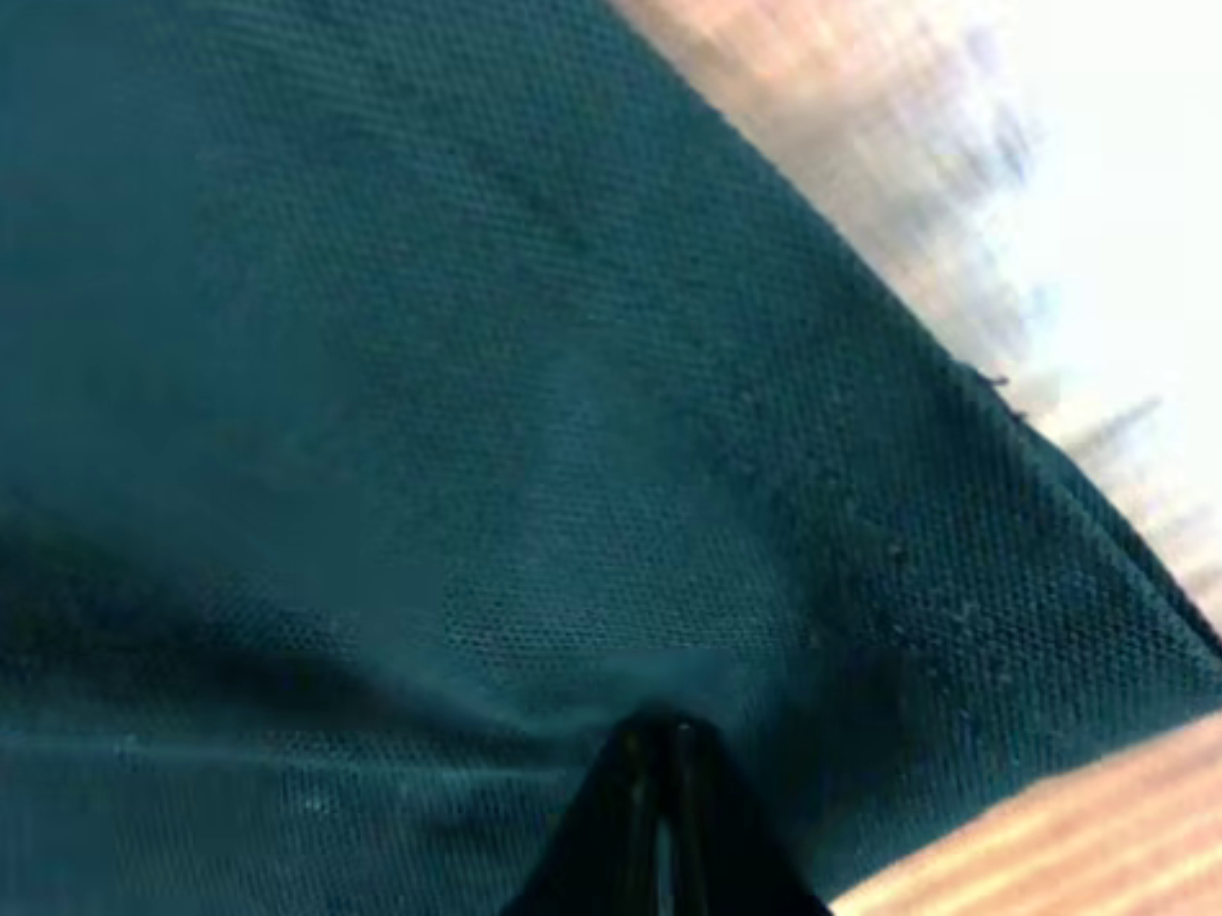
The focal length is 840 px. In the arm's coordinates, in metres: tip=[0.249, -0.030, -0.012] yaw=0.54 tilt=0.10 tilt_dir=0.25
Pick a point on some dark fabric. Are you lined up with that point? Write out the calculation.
Dark fabric: at (428, 441)
Where the gripper would land: (676, 738)
Gap right in the picture: about -0.023 m
Gap up in the picture: about 0.039 m
Picture right, in the arm's axes = (cos(yaw), sin(yaw)) = (cos(0.54), sin(0.54)) = (0.858, 0.514)
Picture up, in the arm's axes = (-sin(yaw), cos(yaw)) = (-0.514, 0.858)
Move = gap right * picture right + gap up * picture up = -0.023 * (0.858, 0.514) + 0.039 * (-0.514, 0.858) = (-0.040, 0.022) m
New position = tip + move = (0.249, -0.030) + (-0.040, 0.022) = (0.209, -0.008) m
Distance to move = sqrt((-0.040)^2 + 0.022^2) = 0.046 m
Lined up (within 0.02 m)? 0.046 >= 0.02, so no
